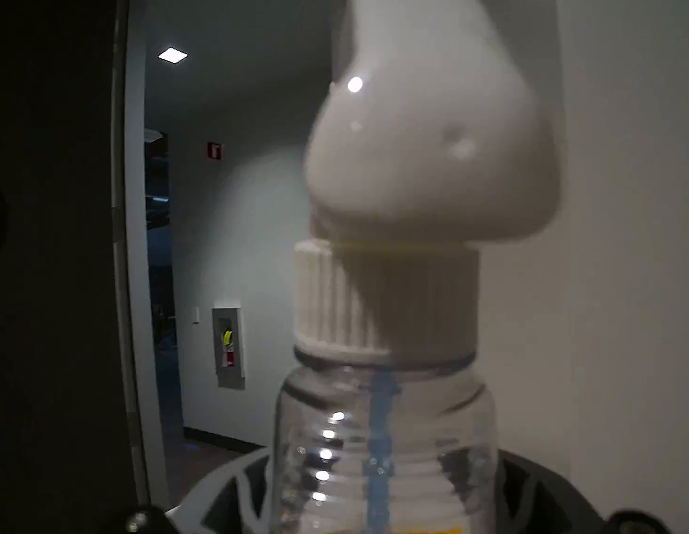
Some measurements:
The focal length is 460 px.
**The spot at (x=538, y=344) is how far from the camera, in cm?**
approx. 65.1 cm

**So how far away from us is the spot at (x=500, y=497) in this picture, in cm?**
approx. 8.7 cm

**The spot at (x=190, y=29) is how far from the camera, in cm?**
approx. 255.7 cm

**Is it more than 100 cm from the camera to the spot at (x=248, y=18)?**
yes

